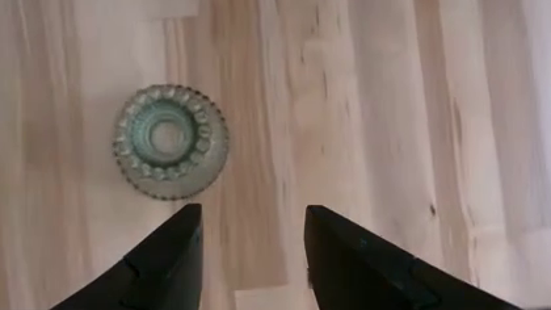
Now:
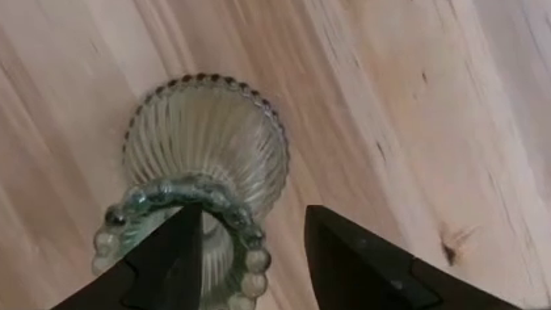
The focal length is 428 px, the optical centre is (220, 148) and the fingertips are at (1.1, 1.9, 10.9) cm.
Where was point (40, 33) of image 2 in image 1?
[98, 33]
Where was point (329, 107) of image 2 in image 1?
[261, 148]
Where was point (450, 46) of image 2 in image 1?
[342, 138]
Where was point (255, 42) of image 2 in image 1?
[228, 91]
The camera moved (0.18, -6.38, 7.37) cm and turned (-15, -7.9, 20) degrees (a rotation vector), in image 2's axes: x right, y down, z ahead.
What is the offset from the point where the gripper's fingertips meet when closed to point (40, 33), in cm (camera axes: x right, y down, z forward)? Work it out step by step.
Same point in image 1: (98, 33)
Lens distortion: small
With the camera's turn undone = (98, 33) rotated by (15, 7.9, -20) degrees = (97, -46)
Disparity in y = -46 - 33 = -79 px
Pixels from centre = -46 - 148 = -194 px
Depth = (focal length * move down - pixels from centre * move ahead) / disparity = (428 * (-6.38) - (-194) * 7.37) / (-79) = (-2730.64 - (-1429.78)) / (-79) = -1300.86 / (-79) = 16.5 cm
Right of the camera = (x - centre x) * depth / focal length = (40 - 220) * 16.5 / 428 = -6.9 cm
Down from the camera = (y - centre y) * depth / focal length = (33 - 148) * 16.5 / 428 = -4.4 cm
From the fingertips = (right, down, depth) - fingertips = (-6.9, -4.4, 16.5) - (1.1, 1.9, 10.9) = (-8.0, -6.3, 5.6) cm
Between the fingers? no
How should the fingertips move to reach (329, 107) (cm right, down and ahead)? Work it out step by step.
Same point in image 1: (261, 148)
Lens distortion: small
With the camera's turn undone = (261, 148) rotated by (15, 7.9, -20) degrees = (301, 8)
Disparity in y = 8 - 107 = -99 px
Pixels from centre = 8 - 148 = -140 px
Depth = (focal length * move down - pixels from centre * move ahead) / disparity = (428 * (-6.38) - (-140) * 7.37) / (-99) = (-2730.64 - (-1031.8)) / (-99) = -1698.84 / (-99) = 17.2 cm
Right of the camera = (x - centre x) * depth / focal length = (329 - 220) * 17.2 / 428 = 4.4 cm
Down from the camera = (y - centre y) * depth / focal length = (107 - 148) * 17.2 / 428 = -1.6 cm
From the fingertips = (right, down, depth) - fingertips = (4.4, -1.6, 17.2) - (1.1, 1.9, 10.9) = (3.3, -3.5, 6.3) cm
Between the fingers? no
